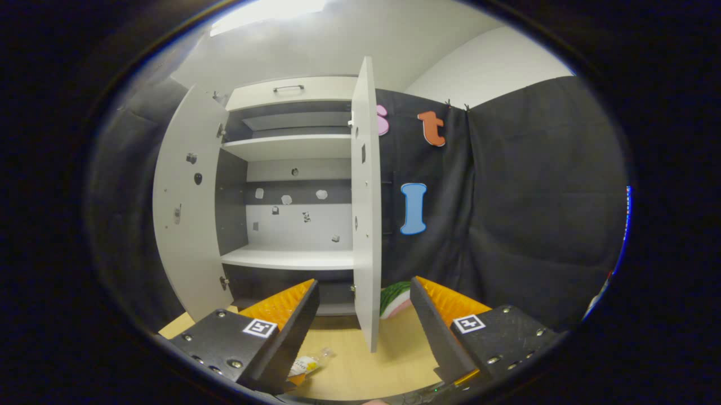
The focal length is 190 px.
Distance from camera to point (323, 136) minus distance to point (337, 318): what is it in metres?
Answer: -0.127 m
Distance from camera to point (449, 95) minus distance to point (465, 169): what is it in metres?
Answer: 0.256 m
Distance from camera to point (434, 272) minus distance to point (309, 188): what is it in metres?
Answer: 0.220 m
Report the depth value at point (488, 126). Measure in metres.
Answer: 0.826 m
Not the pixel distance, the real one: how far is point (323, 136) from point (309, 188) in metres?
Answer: 0.275 m
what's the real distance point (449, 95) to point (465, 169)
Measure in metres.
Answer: 0.962 m
